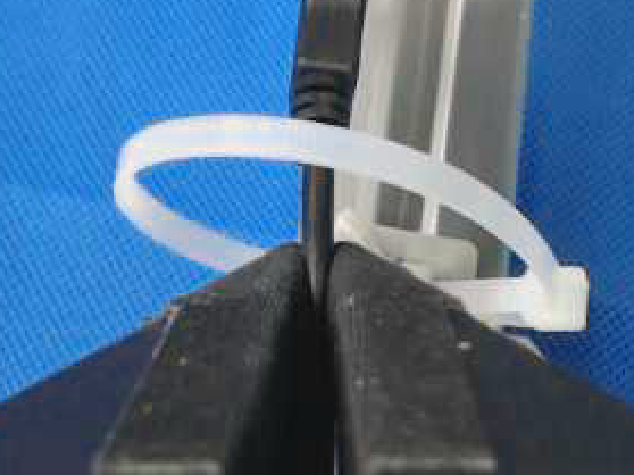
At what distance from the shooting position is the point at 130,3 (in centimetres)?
25.1

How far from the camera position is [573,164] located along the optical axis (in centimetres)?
24.0

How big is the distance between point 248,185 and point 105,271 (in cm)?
2.7

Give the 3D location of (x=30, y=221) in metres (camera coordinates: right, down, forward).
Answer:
(-0.045, -0.003, 0.235)

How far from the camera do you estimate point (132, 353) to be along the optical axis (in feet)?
0.38

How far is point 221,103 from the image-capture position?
0.24 metres

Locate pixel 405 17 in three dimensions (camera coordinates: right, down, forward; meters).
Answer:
(0.013, -0.033, 0.219)

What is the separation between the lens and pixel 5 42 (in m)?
0.25

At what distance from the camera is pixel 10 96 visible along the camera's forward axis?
0.799ft

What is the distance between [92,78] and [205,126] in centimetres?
9.6

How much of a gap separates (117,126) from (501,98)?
0.216ft

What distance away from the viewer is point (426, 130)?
214mm

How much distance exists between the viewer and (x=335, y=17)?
17.0 centimetres

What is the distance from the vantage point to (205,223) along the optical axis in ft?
0.77

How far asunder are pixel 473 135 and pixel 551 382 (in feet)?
0.36

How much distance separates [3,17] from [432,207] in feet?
0.29

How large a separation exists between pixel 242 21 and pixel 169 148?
97mm

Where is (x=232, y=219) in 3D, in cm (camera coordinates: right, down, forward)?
(-1.3, -0.3, 23.5)
